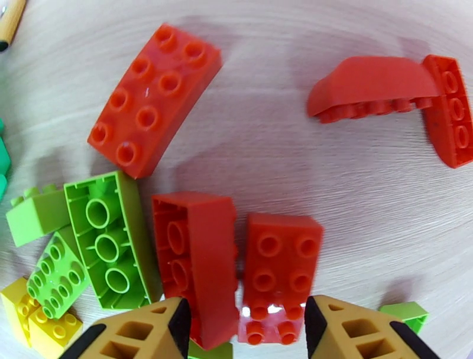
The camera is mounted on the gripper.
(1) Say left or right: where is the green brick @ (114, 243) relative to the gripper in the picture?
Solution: left
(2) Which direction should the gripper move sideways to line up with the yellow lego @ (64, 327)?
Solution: left
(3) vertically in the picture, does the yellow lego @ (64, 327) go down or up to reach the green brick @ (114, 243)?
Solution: up
